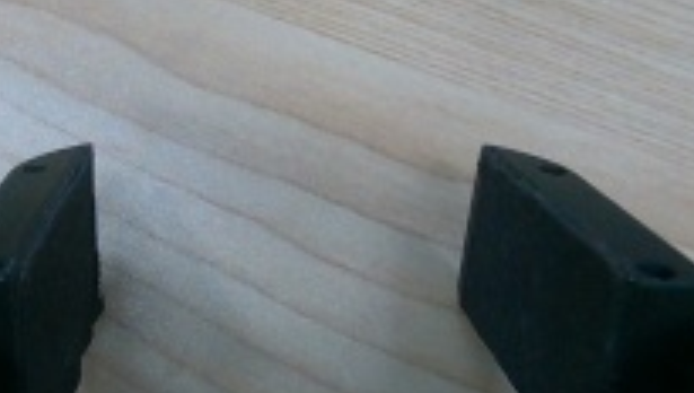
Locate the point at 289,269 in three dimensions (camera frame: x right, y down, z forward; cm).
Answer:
(-0.9, 1.1, 11.0)

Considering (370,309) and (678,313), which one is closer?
(678,313)

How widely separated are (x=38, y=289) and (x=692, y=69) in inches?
4.72

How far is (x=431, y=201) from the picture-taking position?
4.72 inches

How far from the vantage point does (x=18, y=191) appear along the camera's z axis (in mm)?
74

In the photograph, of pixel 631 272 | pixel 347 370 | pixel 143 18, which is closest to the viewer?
pixel 631 272

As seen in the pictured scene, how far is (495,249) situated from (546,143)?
4.3cm

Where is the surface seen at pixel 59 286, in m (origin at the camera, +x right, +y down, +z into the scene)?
(-0.029, 0.009, 0.071)

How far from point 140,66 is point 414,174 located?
0.165 ft

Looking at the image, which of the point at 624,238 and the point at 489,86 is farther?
the point at 489,86

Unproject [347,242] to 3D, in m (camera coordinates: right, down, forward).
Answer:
(0.000, 0.007, 0.114)

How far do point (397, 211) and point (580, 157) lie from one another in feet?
0.11

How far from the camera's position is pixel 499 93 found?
0.433 ft

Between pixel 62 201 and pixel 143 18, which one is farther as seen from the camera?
pixel 143 18

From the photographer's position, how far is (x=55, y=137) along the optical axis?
115 mm

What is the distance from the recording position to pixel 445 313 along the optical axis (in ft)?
0.36

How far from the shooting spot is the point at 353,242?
11.4cm

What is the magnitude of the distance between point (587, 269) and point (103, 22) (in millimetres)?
93

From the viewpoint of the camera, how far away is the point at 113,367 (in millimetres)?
99

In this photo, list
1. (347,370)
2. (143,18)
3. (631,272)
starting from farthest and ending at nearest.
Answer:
1. (143,18)
2. (347,370)
3. (631,272)

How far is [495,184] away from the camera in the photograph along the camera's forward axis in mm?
91

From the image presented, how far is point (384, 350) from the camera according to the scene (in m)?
0.11
